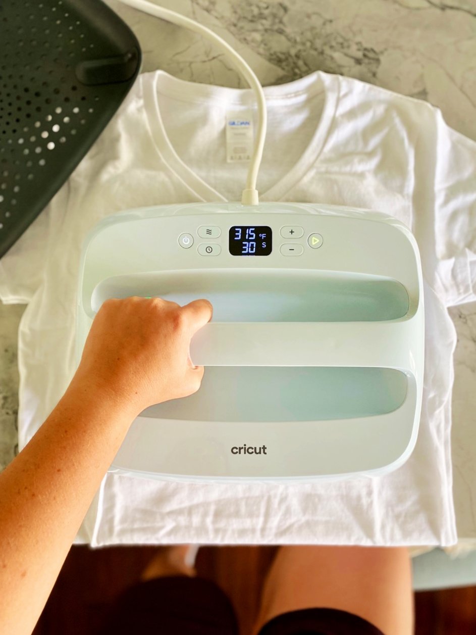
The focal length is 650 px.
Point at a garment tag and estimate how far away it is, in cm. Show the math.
Position in the image: (239, 136)
Opposite edges: (238, 162), (242, 110)
Span in pixels = sqrt((242 - 238)^2 + (162 - 110)^2) = 52 px
Real span ≈ 5.5 cm
Distance from the camera = focal length * real span / span in pixels = 650 * 5.5 / 52 = 68.8 cm
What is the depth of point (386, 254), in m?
0.574
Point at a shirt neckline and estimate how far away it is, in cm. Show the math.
Position in the image: (240, 99)
Opposite edges: (148, 124), (333, 120)
Span in pixels = sqrt((333 - 148)^2 + (124 - 120)^2) = 185 px
Real span ≈ 19.4 cm
Distance from the camera = focal length * real span / span in pixels = 650 * 19.4 / 185 = 68.2 cm
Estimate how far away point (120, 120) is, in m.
0.686
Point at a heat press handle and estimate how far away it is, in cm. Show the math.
Position in the image: (305, 344)
Opposite edges: (190, 344), (407, 344)
Span in pixels = 407 - 190 = 217 px
Real span ≈ 18.5 cm
Distance from the camera = focal length * real span / span in pixels = 650 * 18.5 / 217 = 55.4 cm
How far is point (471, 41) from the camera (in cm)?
70.7
